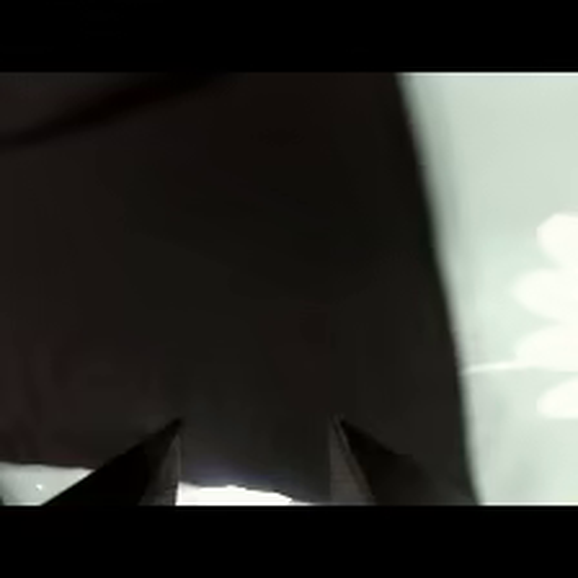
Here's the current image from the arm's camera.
How much further from the camera does pixel [174, 89] appear to be than pixel [455, 94] (centimeters)? Digits only.
6.2
Is the separation between pixel [292, 357] and the camera under 57 cm? Answer yes or no.
Yes.
Camera-wise, pixel [473, 104] or pixel [65, 148], which is closer?
pixel [473, 104]
how far away is pixel [408, 158] from the camera in this shot
I need it in centimeters. Digits only.
20.6
Checking: how far is pixel [287, 344] from my camera right now (centimeters)? Digits only.
26.7
Distance from pixel [292, 357] to pixel [65, 148] (centimeters)? Digits only.
15.9
